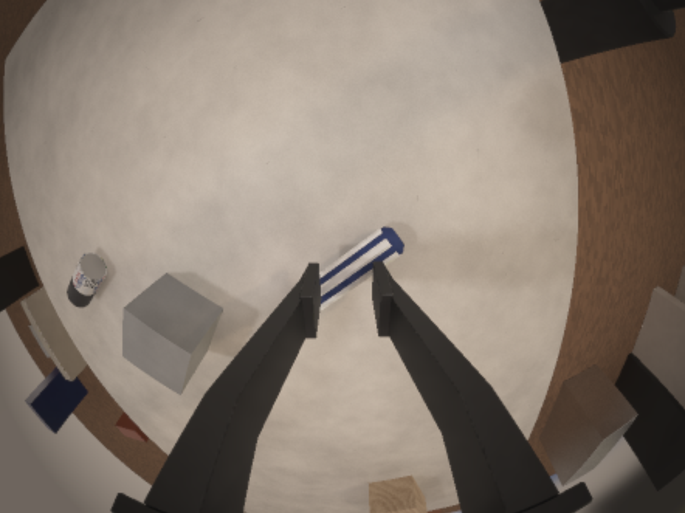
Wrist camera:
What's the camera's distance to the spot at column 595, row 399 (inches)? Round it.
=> I'd say 44 in.
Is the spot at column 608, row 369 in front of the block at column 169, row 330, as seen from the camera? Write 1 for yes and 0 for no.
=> 0
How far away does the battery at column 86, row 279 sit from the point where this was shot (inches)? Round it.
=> The battery at column 86, row 279 sits about 6 in away.
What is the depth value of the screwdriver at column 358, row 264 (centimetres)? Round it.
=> It's roughly 14 cm from the lens.
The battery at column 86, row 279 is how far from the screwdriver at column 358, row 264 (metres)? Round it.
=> Estimated: 0.20 m.
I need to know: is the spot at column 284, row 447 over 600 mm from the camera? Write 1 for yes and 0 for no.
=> 0
